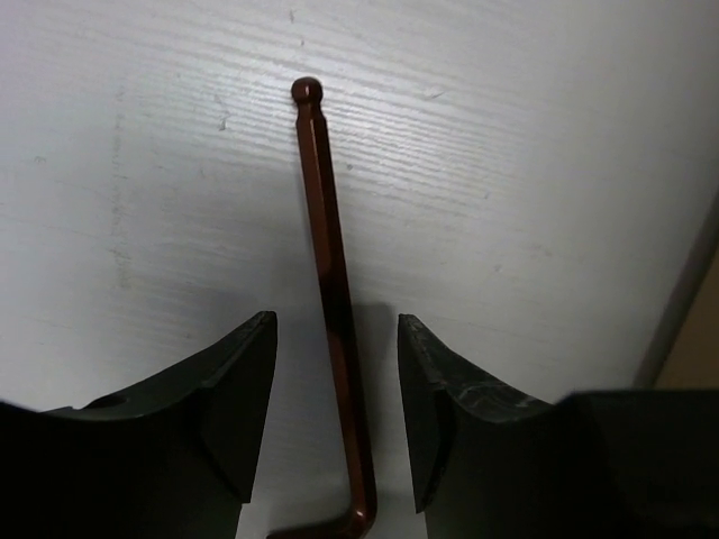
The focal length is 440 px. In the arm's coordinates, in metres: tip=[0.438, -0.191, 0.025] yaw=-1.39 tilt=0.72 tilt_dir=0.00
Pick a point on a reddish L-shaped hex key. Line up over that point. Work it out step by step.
Reddish L-shaped hex key: pixel (351, 519)
Where the gripper would land: (332, 316)
Error right in the image ≈ 0.007 m
Error up in the image ≈ -0.088 m
Image right, in the arm's axes = (cos(yaw), sin(yaw)) = (cos(-1.39), sin(-1.39)) = (0.180, -0.984)
Image up, in the arm's axes = (-sin(yaw), cos(yaw)) = (0.984, 0.180)
Move = error right × image right + error up × image up = 0.007 × (0.180, -0.984) + (-0.088) × (0.984, 0.180) = (-0.085, -0.023) m
Goal = tip + move = (0.438, -0.191) + (-0.085, -0.023) = (0.353, -0.214) m
Length of the move = √((-0.085)² + (-0.023)²) = 0.088 m
Lined up before moving (within 0.02 m)? 0.088 ≥ 0.02, so no
